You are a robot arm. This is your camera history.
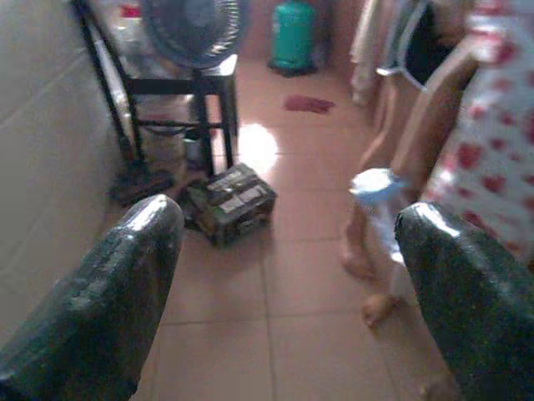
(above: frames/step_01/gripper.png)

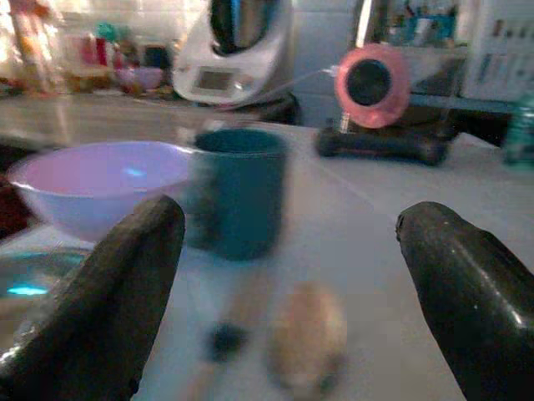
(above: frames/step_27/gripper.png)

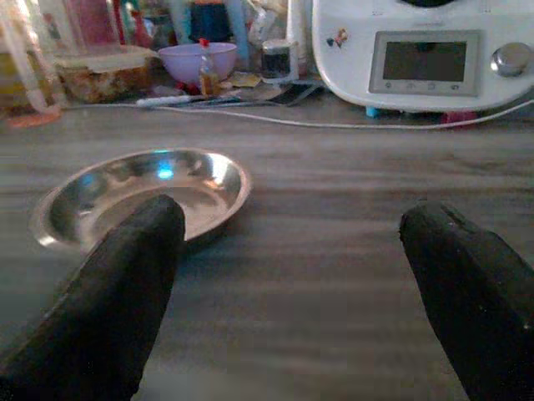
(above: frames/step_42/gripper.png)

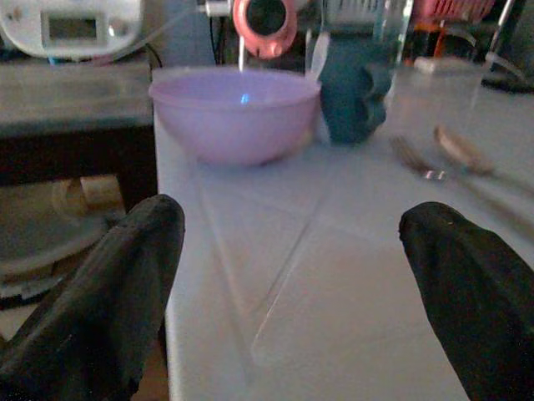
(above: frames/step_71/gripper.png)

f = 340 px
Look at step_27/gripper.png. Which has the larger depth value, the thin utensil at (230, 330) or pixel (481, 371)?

the thin utensil at (230, 330)

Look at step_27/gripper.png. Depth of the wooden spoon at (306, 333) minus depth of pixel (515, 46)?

-355 millimeters

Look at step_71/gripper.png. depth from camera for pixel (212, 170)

281 millimeters

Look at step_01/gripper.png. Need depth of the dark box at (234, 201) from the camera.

1019 millimeters

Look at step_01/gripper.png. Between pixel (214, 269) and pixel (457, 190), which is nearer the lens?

pixel (457, 190)

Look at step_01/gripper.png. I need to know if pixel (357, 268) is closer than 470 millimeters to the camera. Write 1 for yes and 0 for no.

0

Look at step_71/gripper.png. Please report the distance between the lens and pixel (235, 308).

157 millimeters

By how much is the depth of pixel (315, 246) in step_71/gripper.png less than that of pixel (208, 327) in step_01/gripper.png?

672 millimeters

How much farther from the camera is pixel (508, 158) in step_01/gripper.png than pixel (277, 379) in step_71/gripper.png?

317 millimeters

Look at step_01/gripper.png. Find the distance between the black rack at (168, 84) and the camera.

1111 millimeters

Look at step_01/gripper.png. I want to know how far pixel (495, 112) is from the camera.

438 millimeters

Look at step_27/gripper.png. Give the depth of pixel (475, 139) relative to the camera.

620 millimeters

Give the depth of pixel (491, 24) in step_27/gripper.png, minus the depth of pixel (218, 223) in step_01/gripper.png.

-416 millimeters

